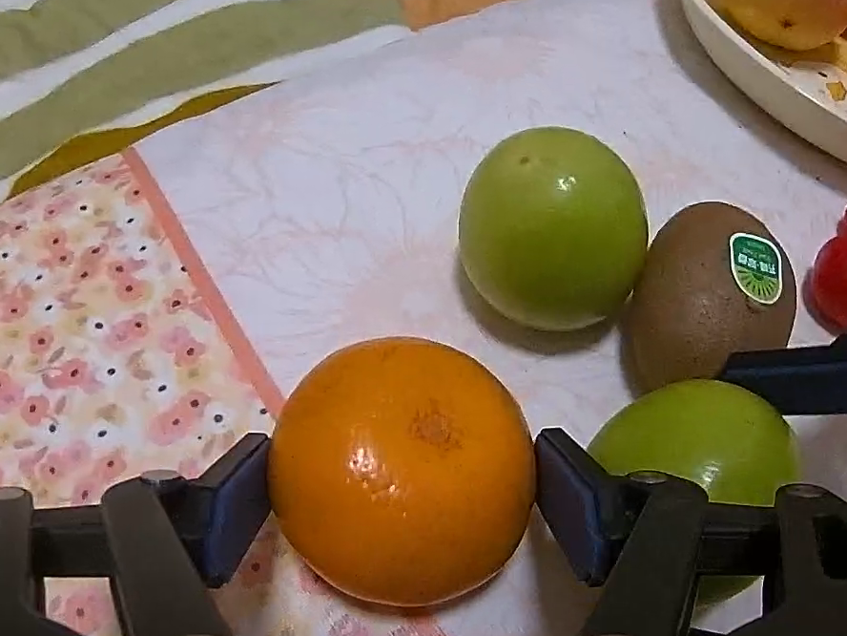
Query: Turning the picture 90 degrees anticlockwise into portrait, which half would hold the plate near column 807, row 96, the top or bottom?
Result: Top
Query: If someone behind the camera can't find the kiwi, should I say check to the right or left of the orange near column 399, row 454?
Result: Right
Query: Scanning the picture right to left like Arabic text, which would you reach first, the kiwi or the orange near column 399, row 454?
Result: The kiwi
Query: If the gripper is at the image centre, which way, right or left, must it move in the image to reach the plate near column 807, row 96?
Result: Right
